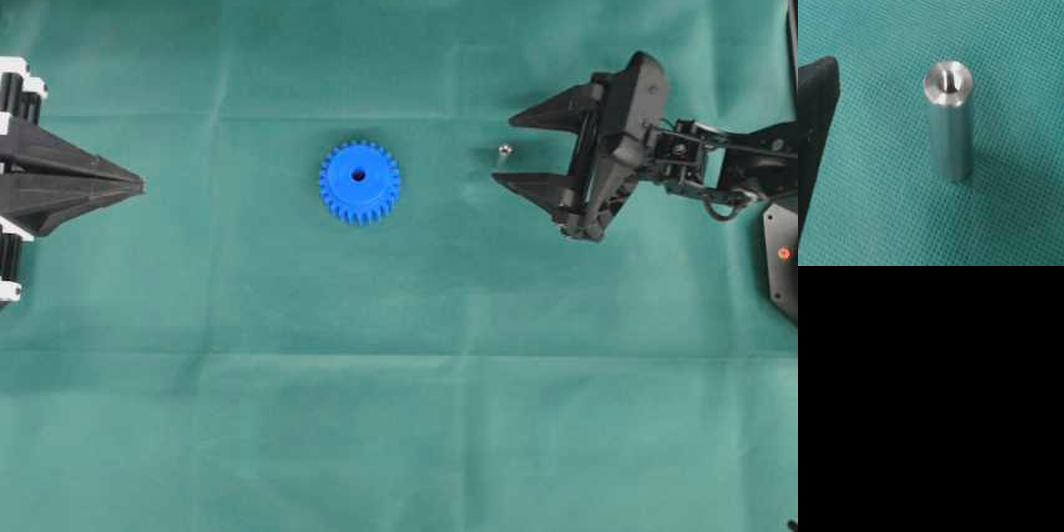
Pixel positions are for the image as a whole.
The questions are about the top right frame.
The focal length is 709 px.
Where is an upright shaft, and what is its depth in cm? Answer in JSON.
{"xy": [951, 122], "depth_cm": 16.9}
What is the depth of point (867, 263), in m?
0.189
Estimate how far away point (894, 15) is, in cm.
22.9
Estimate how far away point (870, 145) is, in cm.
20.6
